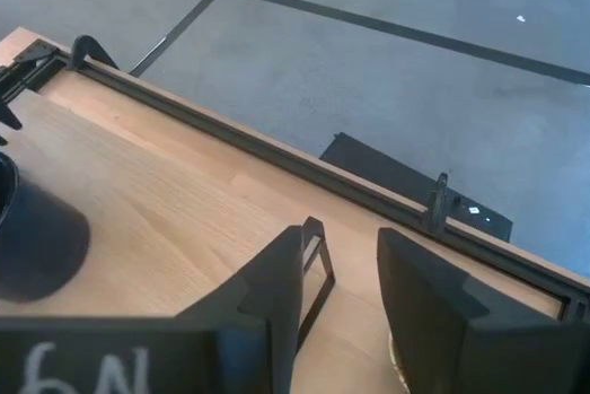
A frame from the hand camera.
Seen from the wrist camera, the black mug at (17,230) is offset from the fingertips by 21.0 centimetres left.
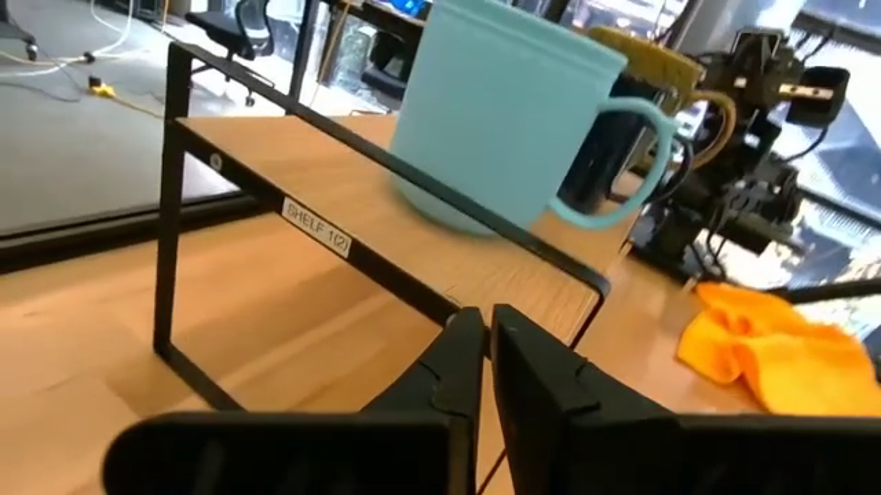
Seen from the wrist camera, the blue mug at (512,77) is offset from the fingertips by 1.6 centimetres right.
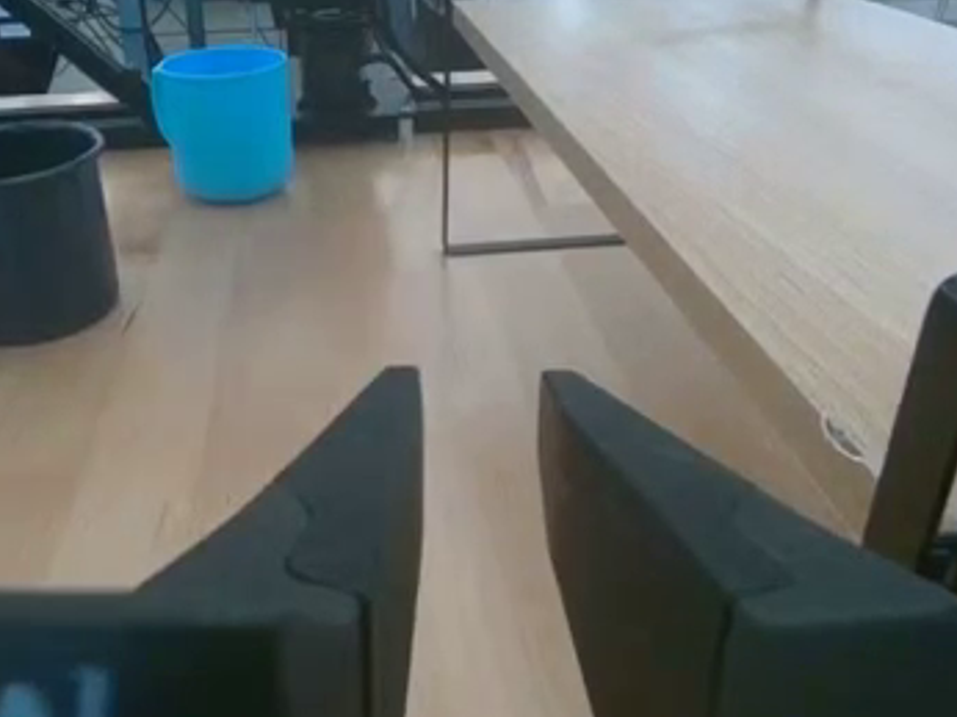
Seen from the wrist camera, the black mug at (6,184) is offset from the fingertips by 18.8 centimetres left.
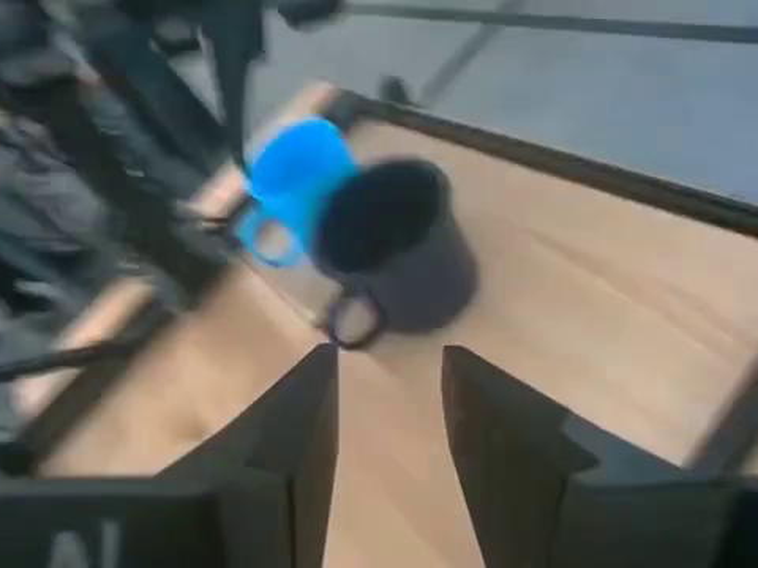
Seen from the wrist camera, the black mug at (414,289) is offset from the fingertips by 2.8 centimetres right.
